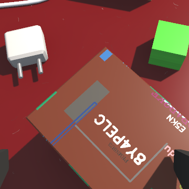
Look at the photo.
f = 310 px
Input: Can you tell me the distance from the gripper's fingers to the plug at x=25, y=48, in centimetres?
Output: 14.7 cm.
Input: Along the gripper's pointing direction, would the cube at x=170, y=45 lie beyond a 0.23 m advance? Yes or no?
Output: no
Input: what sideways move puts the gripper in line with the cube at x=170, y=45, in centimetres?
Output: About 6.8 cm to the right, I think.
